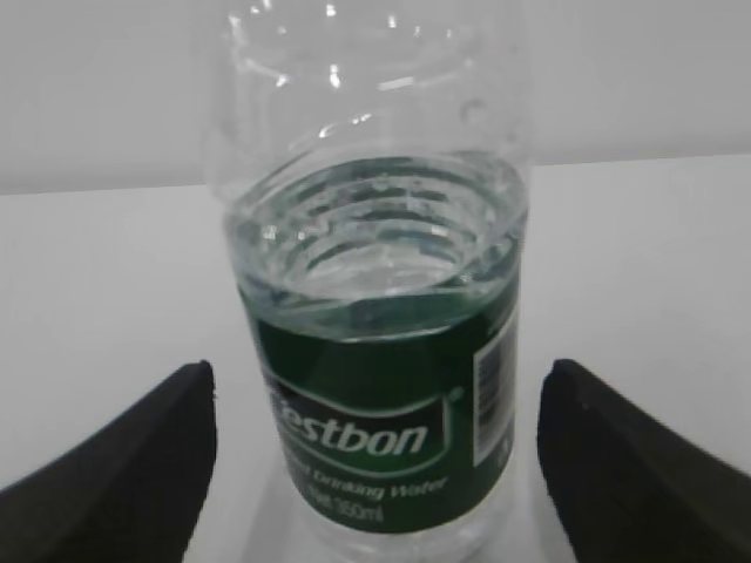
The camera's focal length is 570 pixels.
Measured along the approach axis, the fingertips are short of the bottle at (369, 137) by 25 cm.
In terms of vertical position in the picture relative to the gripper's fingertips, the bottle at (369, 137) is further up.
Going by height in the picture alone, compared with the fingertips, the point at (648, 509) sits lower.
